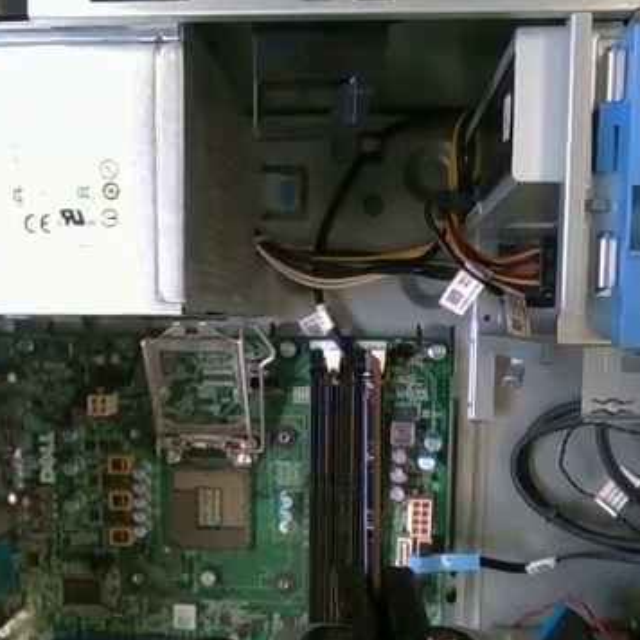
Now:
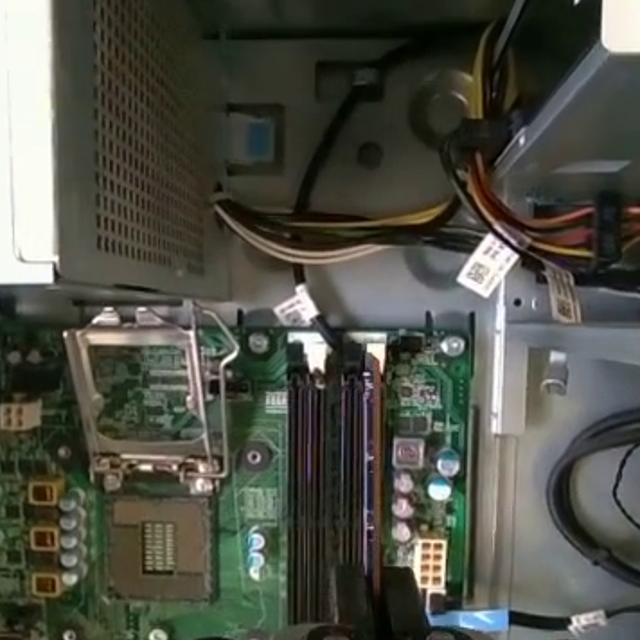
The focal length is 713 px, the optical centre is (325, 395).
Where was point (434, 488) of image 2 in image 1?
[422, 460]
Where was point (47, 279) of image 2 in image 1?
[178, 313]
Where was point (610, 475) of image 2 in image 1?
[557, 451]
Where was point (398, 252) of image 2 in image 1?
[395, 279]
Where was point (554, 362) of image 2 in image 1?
[514, 364]
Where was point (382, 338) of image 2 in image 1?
[382, 346]
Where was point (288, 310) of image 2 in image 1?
[310, 323]
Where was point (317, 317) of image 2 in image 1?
[332, 329]
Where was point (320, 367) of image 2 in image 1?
[336, 368]
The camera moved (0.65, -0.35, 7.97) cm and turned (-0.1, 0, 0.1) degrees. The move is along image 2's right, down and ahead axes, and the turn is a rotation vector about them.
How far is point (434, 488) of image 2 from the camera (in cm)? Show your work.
Match in image 1: (422, 460)
Lens distortion: small
With the camera's turn undone = (422, 460) rotated by (0.1, 0, -0.1) degrees = (422, 459)
Disparity in y = 459 - 488 = -29 px
Pixels from centre = 459 - 395 = 64 px
Depth = (focal length * move down - pixels from centre * move ahead) / disparity = (713 * (-0.35) - 64 * 7.97) / (-29) = (-249.55 - 510.08) / (-29) = -759.63 / (-29) = 26.2 cm
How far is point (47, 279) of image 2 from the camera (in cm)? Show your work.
Match in image 1: (178, 313)
Lens distortion: small
With the camera's turn undone = (178, 313) rotated by (0.1, 0, -0.1) degrees = (178, 312)
Disparity in x = 178 - 47 = 131 px
Pixels from centre = 178 - 325 = -147 px
Depth = (focal length * move right - pixels from centre * move ahead) / disparity = (713 * 0.65 - (-147) * 7.97) / 131 = (463.45 - (-1171.59)) / 131 = 1635.04 / 131 = 12.5 cm
